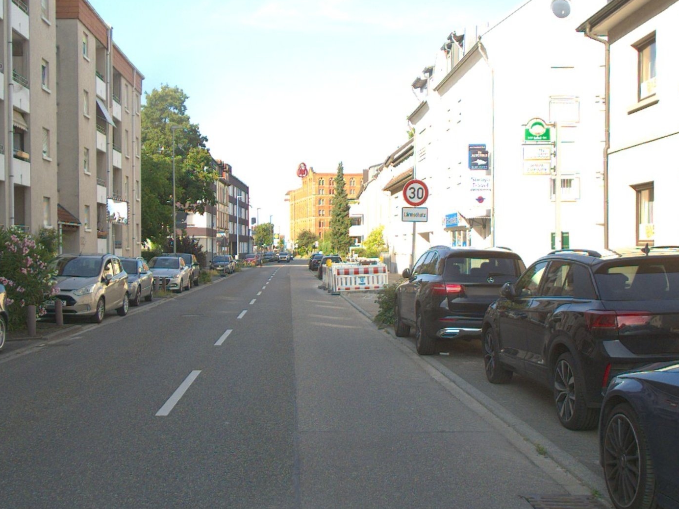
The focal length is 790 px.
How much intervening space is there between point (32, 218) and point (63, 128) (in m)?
8.37

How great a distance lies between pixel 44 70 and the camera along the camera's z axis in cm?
3330

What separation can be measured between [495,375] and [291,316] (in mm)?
10110

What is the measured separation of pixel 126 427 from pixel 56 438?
61 centimetres

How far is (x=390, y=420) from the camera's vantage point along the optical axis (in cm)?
749

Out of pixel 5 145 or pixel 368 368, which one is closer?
pixel 368 368

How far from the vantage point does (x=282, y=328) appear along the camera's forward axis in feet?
53.2

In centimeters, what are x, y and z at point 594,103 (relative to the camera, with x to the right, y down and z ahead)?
(950, -540, 3002)

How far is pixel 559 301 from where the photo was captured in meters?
7.66

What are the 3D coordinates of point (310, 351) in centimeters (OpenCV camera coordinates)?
(-46, 145, 1249)

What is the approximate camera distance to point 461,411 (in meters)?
7.93

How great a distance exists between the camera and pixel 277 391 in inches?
346

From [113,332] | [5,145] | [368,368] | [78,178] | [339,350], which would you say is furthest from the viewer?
[78,178]

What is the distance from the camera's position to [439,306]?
11.9 meters

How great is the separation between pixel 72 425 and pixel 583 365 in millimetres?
4535

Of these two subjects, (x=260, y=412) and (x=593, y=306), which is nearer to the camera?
(x=593, y=306)

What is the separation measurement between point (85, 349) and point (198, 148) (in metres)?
64.3

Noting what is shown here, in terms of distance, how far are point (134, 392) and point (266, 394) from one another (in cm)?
150

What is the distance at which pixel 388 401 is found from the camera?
27.5 feet

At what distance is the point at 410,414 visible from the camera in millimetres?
7768

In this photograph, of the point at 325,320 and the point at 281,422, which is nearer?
the point at 281,422

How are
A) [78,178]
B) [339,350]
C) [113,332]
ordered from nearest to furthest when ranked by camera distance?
[339,350], [113,332], [78,178]

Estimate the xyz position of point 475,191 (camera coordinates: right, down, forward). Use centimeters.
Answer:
(517, -231, 3054)
